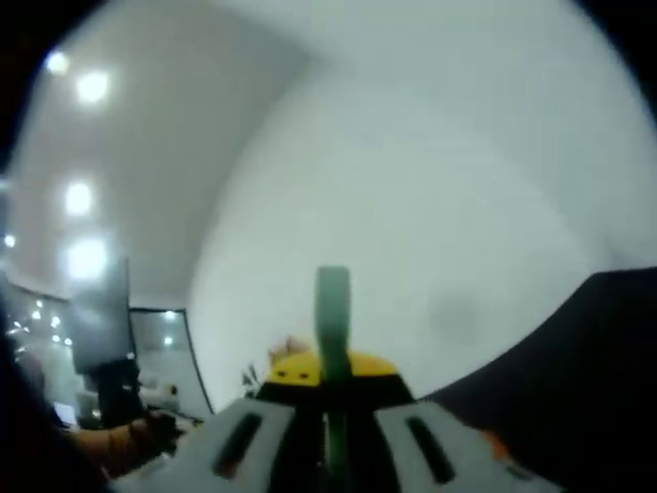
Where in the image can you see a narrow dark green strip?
(332, 329)

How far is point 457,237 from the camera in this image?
453 mm

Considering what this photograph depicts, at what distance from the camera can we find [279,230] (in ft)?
2.986

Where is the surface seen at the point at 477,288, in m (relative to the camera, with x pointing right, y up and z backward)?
(0.319, -0.090, -0.410)

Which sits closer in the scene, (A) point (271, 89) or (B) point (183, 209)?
(A) point (271, 89)

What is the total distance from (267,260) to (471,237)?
824 mm

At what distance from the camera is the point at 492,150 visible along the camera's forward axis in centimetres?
38.9

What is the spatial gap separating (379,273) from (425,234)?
0.544 ft

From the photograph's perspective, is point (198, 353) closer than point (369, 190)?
No

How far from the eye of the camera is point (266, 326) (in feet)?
3.017

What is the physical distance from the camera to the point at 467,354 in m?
0.399

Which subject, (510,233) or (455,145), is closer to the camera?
(510,233)

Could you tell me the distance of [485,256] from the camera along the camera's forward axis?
1.327 ft

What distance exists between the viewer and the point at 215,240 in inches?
59.26

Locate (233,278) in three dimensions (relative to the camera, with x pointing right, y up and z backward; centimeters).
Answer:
(-62.8, -18.5, -118.9)

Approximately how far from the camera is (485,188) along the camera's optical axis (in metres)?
0.409

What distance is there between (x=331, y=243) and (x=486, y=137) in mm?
571

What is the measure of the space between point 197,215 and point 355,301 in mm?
1646
